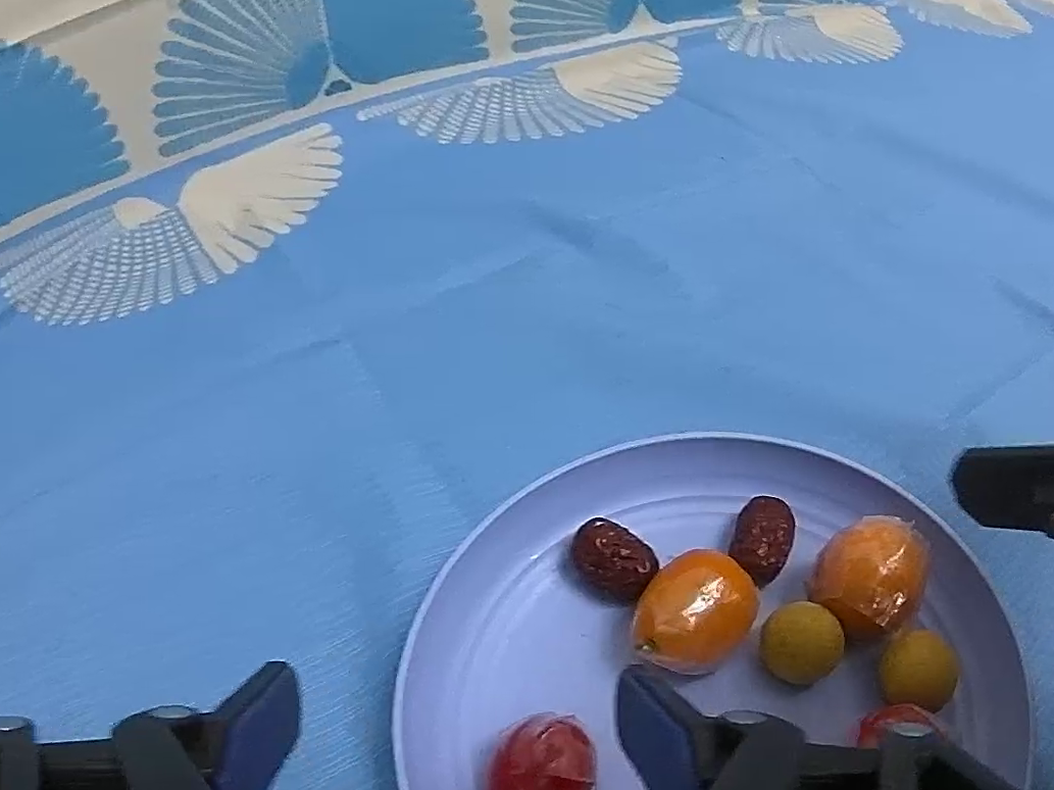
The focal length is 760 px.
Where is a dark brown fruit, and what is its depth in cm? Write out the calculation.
Position in the image: (612, 560)
Opposite edges: (592, 587), (630, 531)
Size in pixels = √((630 − 592)² + (587 − 531)²) = 68 px
Actual size ≈ 2.3 cm
Distance from the camera = focal length × actual size ÷ size in pixels = 760 × 2.3 ÷ 68 = 25.7 cm
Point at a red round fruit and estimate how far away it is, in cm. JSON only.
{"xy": [544, 763], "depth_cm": 19.9}
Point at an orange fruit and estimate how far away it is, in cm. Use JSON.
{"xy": [697, 611], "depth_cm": 22.1}
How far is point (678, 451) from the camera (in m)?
0.269
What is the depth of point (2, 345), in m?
0.448
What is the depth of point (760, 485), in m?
0.265
